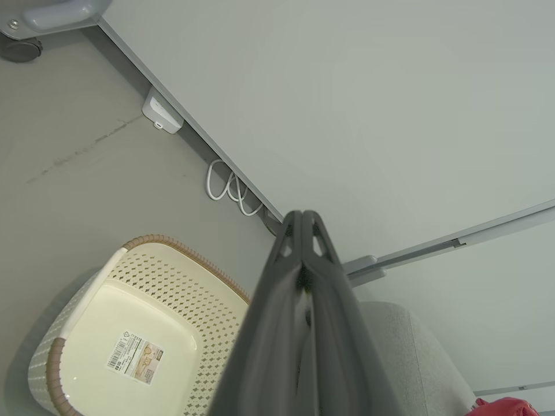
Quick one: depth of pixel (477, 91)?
52.8 centimetres
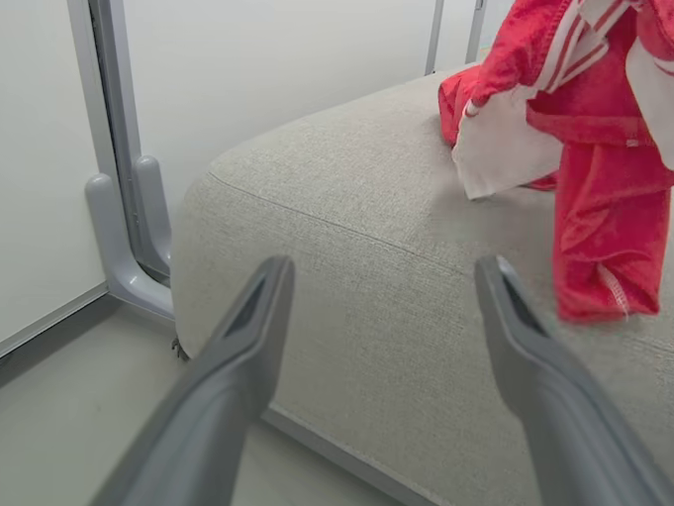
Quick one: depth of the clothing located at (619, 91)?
26.4 centimetres
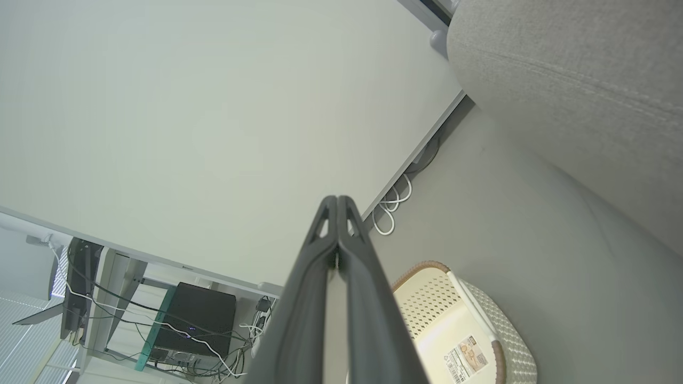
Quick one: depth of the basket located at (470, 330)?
48.9 centimetres
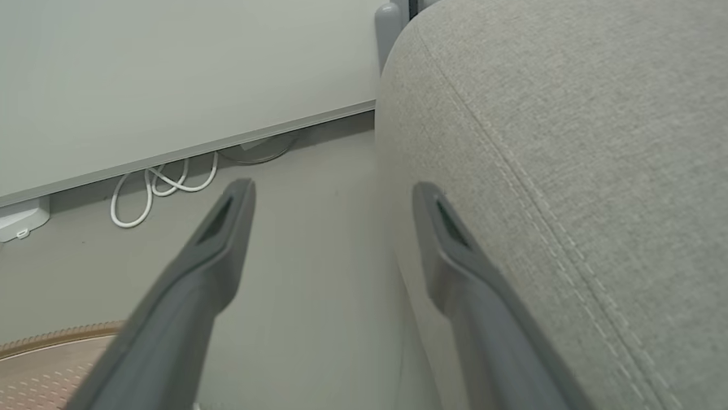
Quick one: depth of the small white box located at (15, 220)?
64.5 centimetres
